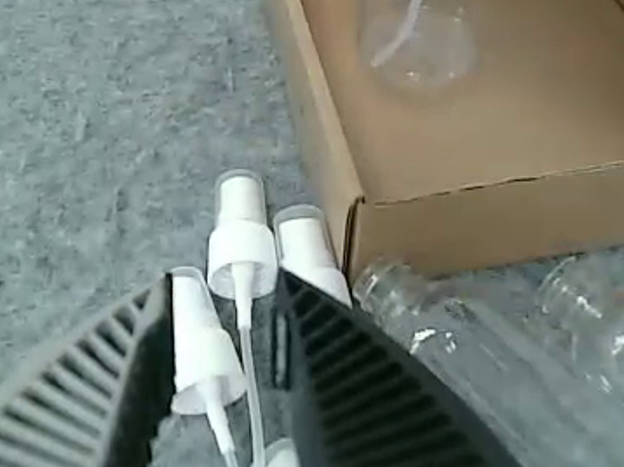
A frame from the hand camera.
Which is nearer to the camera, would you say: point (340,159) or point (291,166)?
point (340,159)
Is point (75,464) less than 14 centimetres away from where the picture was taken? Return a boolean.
true
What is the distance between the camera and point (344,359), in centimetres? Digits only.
10.6
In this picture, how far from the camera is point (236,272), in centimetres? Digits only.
25.6
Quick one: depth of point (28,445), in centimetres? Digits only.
8.9
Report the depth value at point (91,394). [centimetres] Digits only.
9.8
